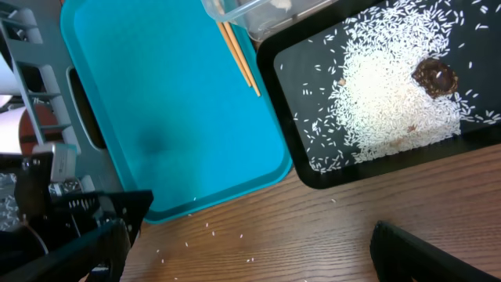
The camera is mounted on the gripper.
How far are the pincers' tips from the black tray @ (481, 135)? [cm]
29.0 centimetres.

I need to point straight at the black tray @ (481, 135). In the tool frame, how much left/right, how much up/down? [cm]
Right 23.6 centimetres and down 3.2 centimetres.

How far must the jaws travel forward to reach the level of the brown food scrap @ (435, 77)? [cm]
18.9 centimetres.

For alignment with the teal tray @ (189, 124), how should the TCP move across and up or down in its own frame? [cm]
Left 9.3 centimetres and down 7.0 centimetres.

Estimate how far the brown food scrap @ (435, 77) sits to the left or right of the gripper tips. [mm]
Right 189 millimetres.

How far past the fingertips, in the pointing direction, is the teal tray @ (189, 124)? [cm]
29.2 centimetres.

